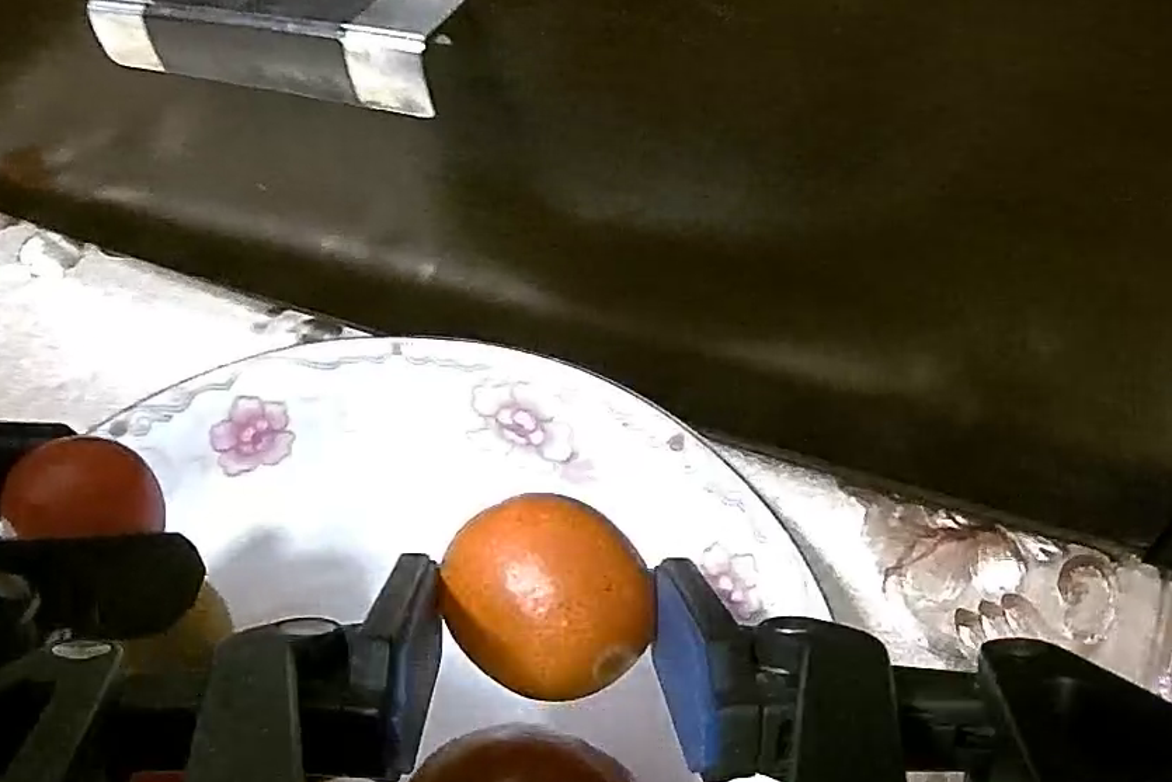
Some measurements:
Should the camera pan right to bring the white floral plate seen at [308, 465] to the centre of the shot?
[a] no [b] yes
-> a
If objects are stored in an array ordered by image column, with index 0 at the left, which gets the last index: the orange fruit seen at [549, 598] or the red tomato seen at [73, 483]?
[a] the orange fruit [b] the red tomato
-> a
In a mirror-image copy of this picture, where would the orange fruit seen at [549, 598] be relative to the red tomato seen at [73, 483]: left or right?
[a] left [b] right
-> a
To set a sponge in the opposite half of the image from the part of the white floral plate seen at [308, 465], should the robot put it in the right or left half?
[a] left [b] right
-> b
